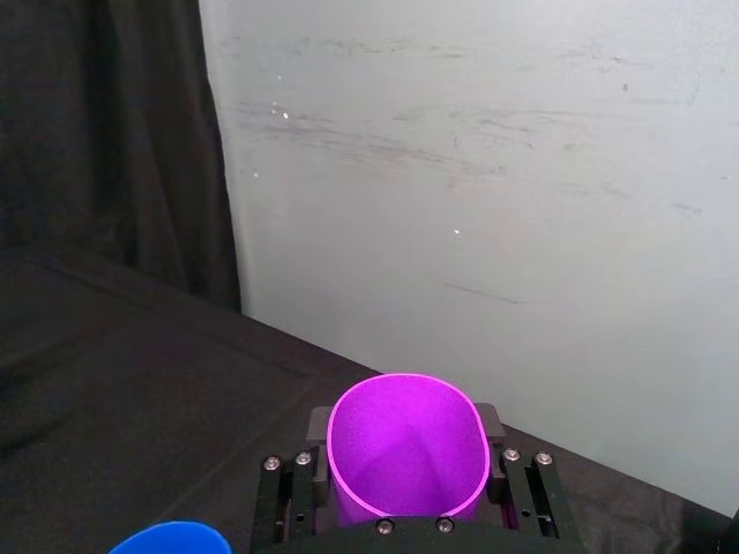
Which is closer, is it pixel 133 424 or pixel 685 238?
pixel 133 424

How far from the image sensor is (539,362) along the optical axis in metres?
0.669

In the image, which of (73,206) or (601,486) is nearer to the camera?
(601,486)

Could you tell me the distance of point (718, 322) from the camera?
0.525m

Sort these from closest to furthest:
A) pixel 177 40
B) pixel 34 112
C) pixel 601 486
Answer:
1. pixel 601 486
2. pixel 34 112
3. pixel 177 40

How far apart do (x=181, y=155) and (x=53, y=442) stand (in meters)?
0.564

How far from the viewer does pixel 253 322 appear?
0.520 meters

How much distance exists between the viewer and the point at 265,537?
13.1cm

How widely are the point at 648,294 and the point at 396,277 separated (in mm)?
359

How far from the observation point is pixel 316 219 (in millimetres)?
798

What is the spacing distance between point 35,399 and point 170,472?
170 mm

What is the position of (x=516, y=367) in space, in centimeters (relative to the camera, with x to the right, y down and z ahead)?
(21.9, 12.7, 69.4)

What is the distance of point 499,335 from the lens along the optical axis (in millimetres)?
688

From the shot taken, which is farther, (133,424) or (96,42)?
(96,42)

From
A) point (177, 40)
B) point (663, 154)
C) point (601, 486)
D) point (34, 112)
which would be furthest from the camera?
point (177, 40)

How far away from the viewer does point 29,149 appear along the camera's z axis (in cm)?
67.6

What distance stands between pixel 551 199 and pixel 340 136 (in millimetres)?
331

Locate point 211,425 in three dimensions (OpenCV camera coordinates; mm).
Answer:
(-135, 118, 379)

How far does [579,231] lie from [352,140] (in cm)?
35.3

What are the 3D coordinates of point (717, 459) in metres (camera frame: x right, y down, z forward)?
(0.446, 0.228, 0.584)

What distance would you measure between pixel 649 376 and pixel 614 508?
0.340m

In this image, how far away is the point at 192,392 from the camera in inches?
16.29

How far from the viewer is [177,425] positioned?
1.242 ft
